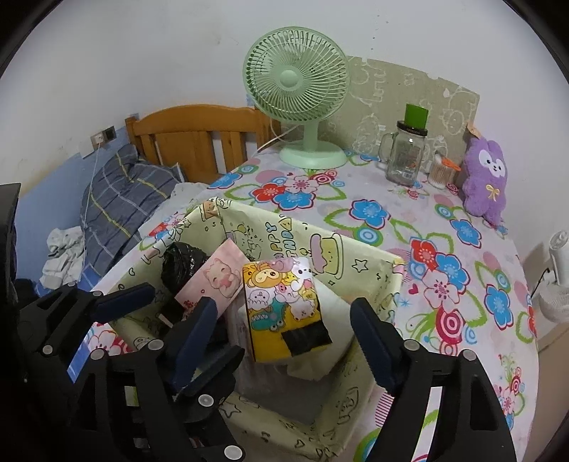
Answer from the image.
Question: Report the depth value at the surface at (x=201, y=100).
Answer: Approx. 65.9 centimetres.

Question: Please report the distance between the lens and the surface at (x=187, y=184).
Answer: Approx. 66.4 centimetres.

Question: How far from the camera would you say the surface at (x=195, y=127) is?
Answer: Approx. 72.5 centimetres.

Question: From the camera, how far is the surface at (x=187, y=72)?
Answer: Approx. 59.0 centimetres.

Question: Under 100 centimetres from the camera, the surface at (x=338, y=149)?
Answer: Yes.

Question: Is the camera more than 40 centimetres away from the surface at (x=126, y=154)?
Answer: Yes.

